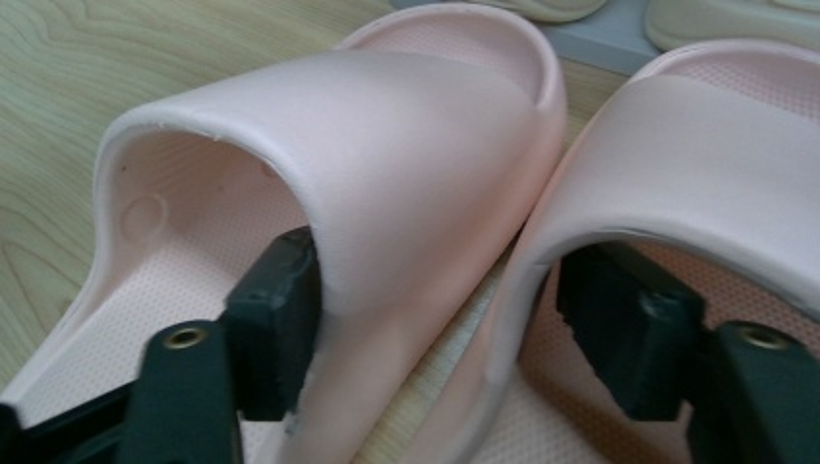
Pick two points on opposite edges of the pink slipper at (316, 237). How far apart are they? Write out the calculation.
Actual size ~ 10.3 cm
Edges: (100, 153), (467, 297)
Size in the image = sqrt((467 - 100)**2 + (297 - 153)**2) = 394 px
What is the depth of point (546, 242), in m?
0.069
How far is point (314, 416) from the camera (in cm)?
8.8
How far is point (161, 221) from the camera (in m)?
0.127
